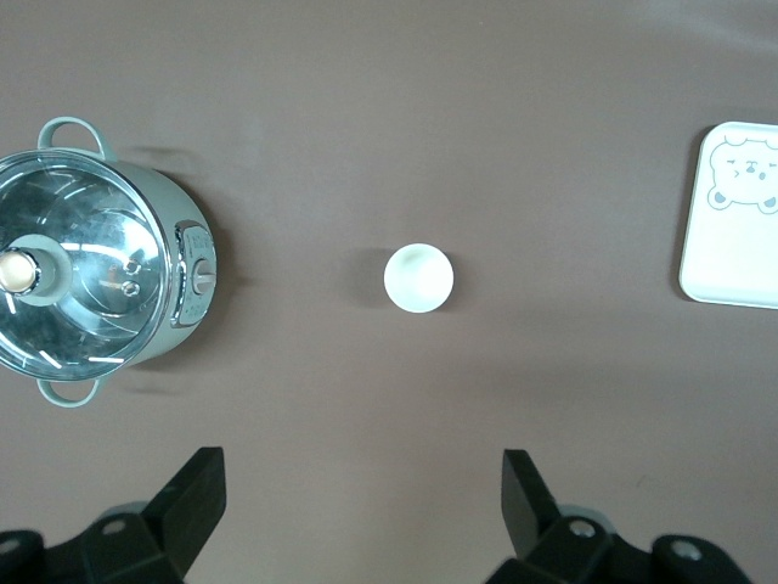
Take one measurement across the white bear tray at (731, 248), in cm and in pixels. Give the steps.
Actual size ≈ 22.3 cm
Edges: (728, 122), (728, 303)
Size in the image = 303 - 122 = 181 px
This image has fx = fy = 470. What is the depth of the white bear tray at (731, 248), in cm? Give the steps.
Depth = focal length × actual size / size in the image = 470 × 22.3 / 181 = 57.9 cm
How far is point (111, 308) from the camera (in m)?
0.526
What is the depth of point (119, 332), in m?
0.525
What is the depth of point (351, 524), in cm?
65.2
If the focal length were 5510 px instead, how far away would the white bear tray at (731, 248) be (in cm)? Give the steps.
Depth = focal length × actual size / size in the image = 5510 × 22.3 / 181 = 678.9 cm
